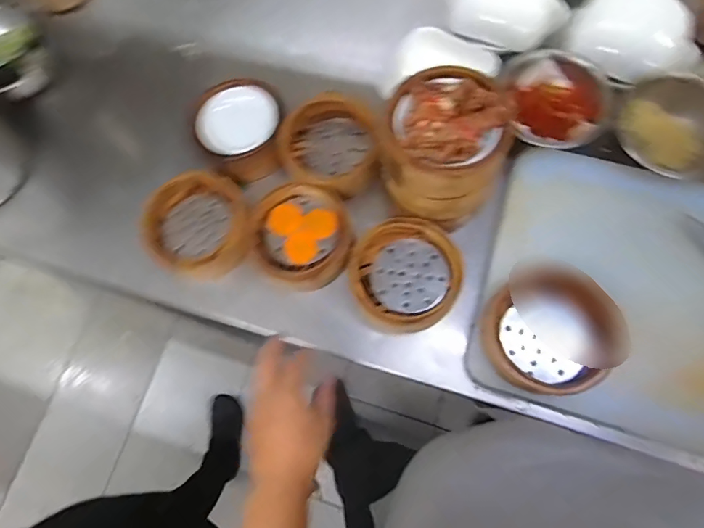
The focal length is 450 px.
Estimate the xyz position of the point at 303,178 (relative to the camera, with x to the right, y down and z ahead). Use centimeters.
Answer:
(-6.9, -12.2, 65.2)

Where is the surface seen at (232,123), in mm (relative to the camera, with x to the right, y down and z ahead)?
(-176, -207, 669)

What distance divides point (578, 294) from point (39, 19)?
1030mm

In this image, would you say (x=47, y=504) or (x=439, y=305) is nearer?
(x=439, y=305)

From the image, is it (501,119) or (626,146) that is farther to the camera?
(626,146)

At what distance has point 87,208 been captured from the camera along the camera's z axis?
841 mm

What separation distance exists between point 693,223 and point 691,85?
189 mm

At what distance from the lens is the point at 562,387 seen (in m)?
0.521

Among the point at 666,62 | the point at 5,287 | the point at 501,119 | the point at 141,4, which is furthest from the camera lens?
the point at 5,287

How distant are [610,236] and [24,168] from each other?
92.6 cm

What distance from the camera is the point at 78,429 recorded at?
1.541 metres

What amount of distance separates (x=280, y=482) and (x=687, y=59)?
2.568ft

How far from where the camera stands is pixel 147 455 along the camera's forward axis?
1502 mm

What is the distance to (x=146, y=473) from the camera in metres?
1.478

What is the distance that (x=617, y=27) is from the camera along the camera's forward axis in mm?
649

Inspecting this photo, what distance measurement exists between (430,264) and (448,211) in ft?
0.247

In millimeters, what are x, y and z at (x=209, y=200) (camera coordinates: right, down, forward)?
(-207, -92, 658)

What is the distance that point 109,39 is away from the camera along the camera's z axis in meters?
0.911

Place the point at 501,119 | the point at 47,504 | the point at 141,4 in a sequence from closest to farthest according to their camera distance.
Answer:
the point at 501,119
the point at 141,4
the point at 47,504

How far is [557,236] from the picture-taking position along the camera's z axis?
625 millimetres

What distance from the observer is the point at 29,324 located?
1.784 m

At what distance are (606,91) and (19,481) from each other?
5.785ft

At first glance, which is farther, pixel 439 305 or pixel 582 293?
pixel 439 305
